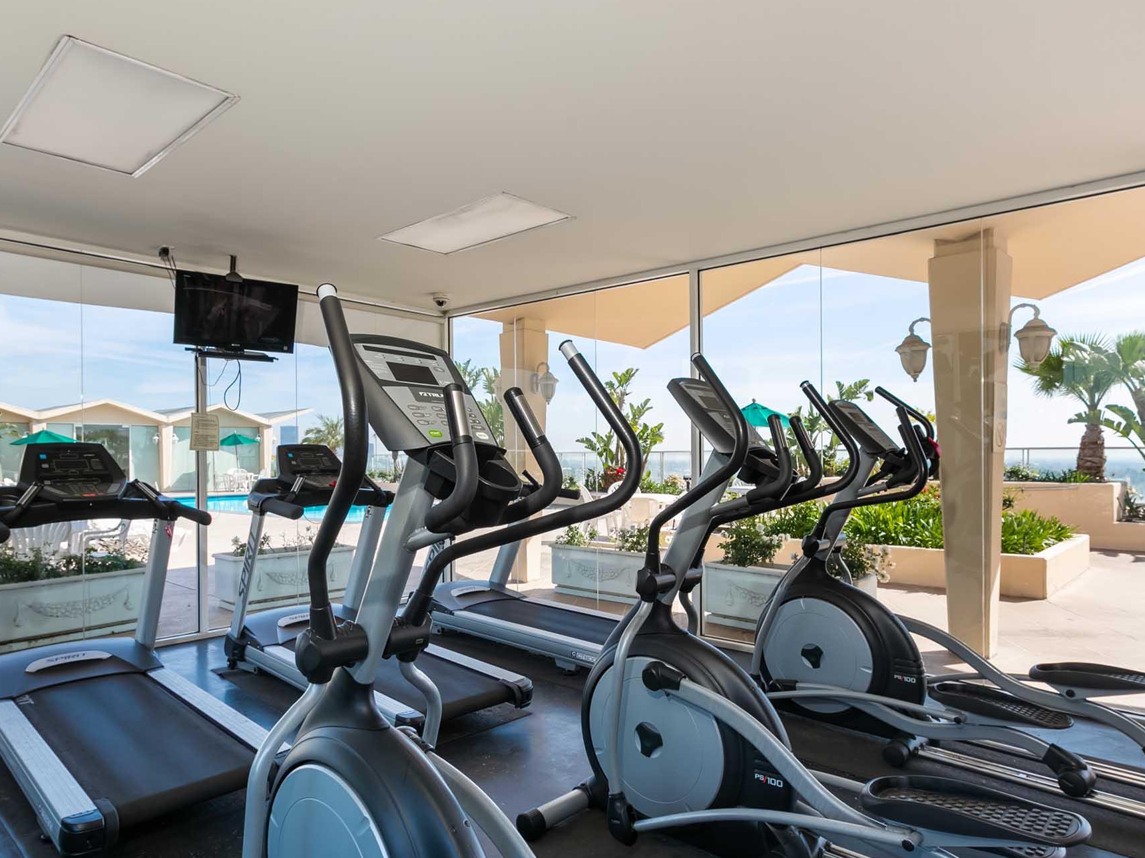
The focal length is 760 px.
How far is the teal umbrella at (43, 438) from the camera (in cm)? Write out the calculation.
Endpoints: (10, 442), (74, 439)
Real size ≈ 36.7 cm
Size in pixels = sqrt((74 - 10)^2 + (442 - 439)^2) = 64 px
Distance = focal length * real size / size in pixels = 760 * 36.7 / 64 = 435.8 cm
